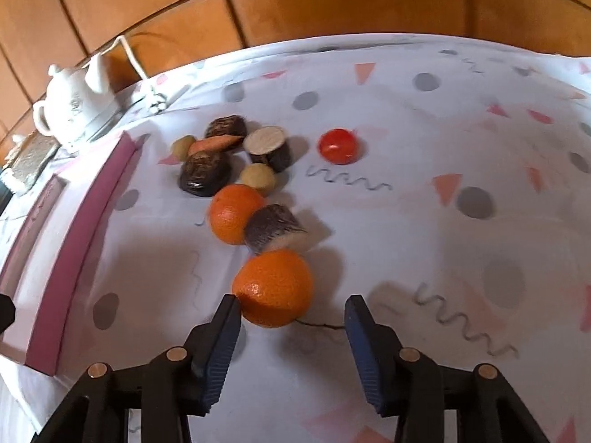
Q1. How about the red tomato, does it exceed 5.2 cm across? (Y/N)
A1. N.

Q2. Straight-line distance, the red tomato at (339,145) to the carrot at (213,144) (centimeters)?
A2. 11.2 cm.

